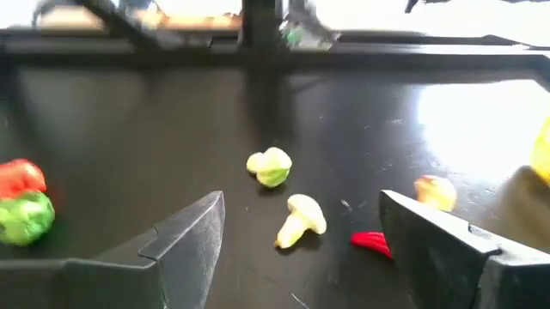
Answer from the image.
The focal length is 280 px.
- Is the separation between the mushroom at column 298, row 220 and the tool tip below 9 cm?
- yes
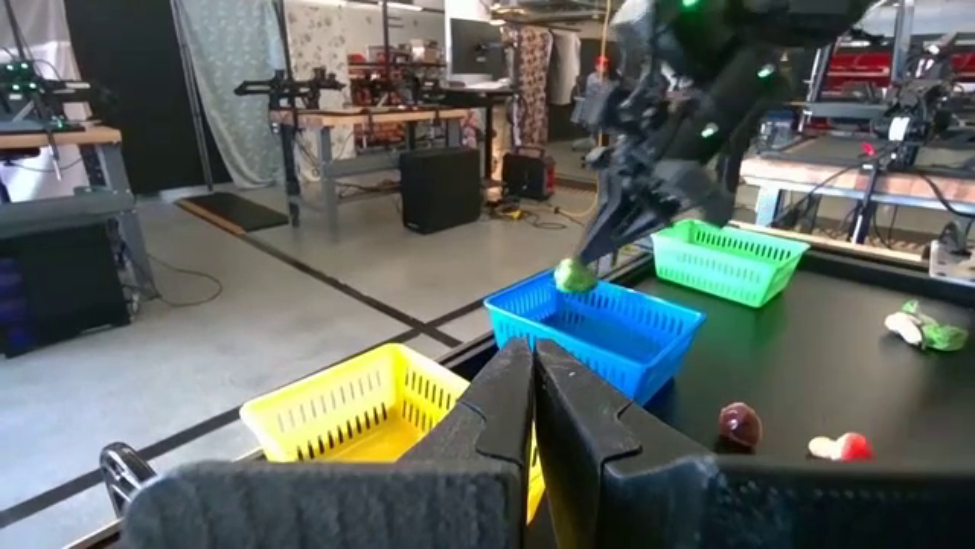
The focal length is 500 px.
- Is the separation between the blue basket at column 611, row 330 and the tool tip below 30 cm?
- no
